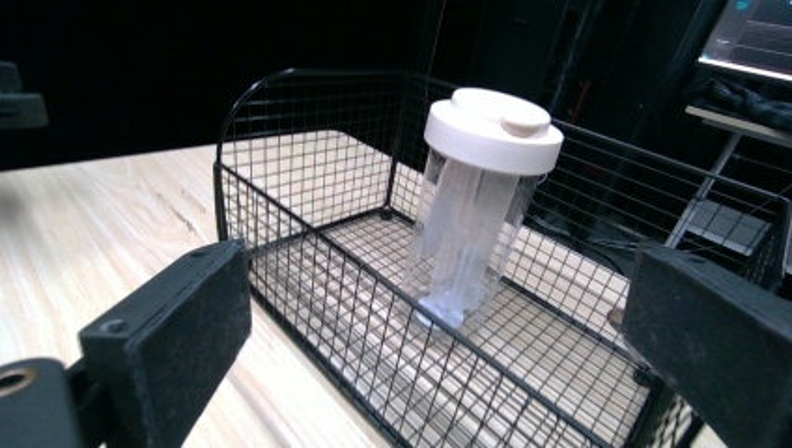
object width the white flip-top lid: 77 millimetres
